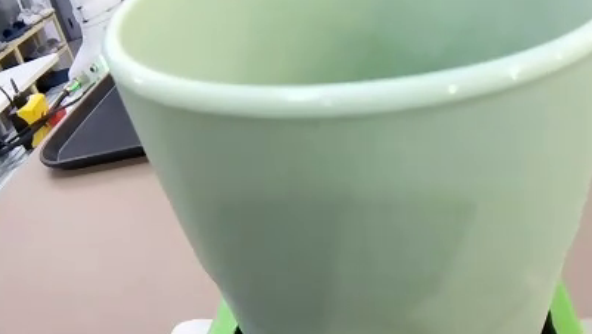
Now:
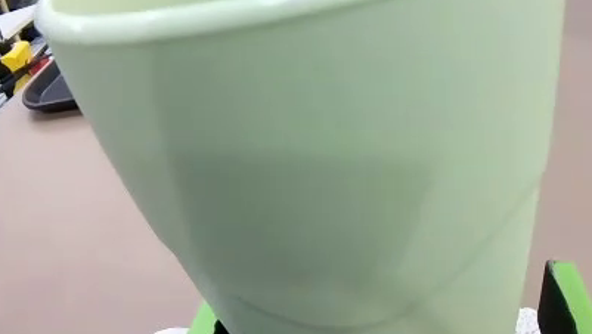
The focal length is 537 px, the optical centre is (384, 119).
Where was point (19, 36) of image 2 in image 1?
[35, 87]
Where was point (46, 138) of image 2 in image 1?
[67, 195]
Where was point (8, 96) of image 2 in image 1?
[26, 149]
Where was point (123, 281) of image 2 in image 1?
[145, 332]
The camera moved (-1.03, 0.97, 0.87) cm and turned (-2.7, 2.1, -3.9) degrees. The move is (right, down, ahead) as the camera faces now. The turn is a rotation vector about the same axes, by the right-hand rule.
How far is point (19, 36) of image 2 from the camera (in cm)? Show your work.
In image 1: (35, 87)
Lens distortion: too large to triangulate
Depth by eye ~ 106.0 cm
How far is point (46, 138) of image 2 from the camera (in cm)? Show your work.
In image 1: (67, 195)
Lens distortion: too large to triangulate
Depth by eye ~ 37.3 cm
